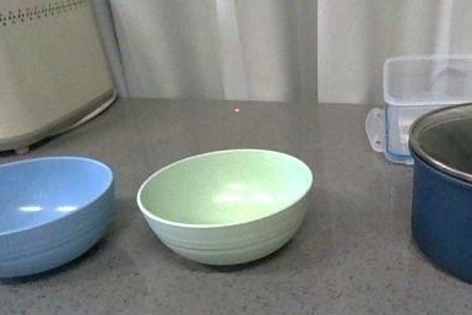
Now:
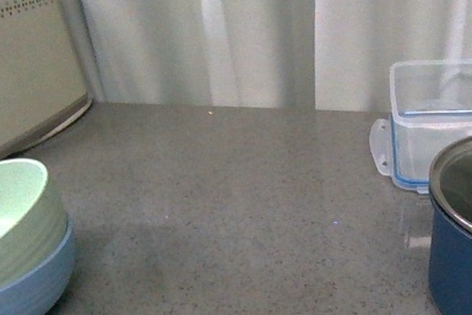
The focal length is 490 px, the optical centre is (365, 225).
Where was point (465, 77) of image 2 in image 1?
[452, 72]
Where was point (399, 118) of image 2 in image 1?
[389, 98]
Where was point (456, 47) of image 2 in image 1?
[444, 44]
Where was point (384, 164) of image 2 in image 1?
[377, 143]
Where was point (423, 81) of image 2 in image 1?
[415, 75]
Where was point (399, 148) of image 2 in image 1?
[390, 127]
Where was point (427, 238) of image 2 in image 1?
[413, 199]
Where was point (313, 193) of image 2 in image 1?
[314, 166]
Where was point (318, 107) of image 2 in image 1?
[320, 100]
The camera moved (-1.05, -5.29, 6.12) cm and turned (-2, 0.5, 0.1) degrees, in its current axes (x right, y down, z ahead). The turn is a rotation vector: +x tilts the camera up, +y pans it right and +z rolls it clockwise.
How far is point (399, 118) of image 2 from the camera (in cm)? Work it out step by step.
Same point in image 1: (389, 98)
Lens distortion: small
Without the rotation = (389, 98) rotated by (2, -0.5, -0.1) degrees = (385, 80)
Parallax in y = 80 − 118 = -38 px
Pixels from centre = 80 − 225 = -145 px
Depth = (focal length × move down − pixels from centre × move ahead) / parallax = (490 × (-5.29) − (-145) × 6.12) / (-38) = (-2592.1 − (-887.4)) / (-38) = -1704.7 / (-38) = 44.9 cm
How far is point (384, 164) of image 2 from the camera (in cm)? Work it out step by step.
Same point in image 1: (377, 143)
Lens distortion: small
Without the rotation = (377, 143) rotated by (2, -0.5, -0.1) degrees = (373, 125)
Parallax in y = 125 − 164 = -39 px
Pixels from centre = 125 − 225 = -100 px
Depth = (focal length × move down − pixels from centre × move ahead) / parallax = (490 × (-5.29) − (-100) × 6.12) / (-39) = (-2592.1 − (-612)) / (-39) = -1980.1 / (-39) = 50.8 cm
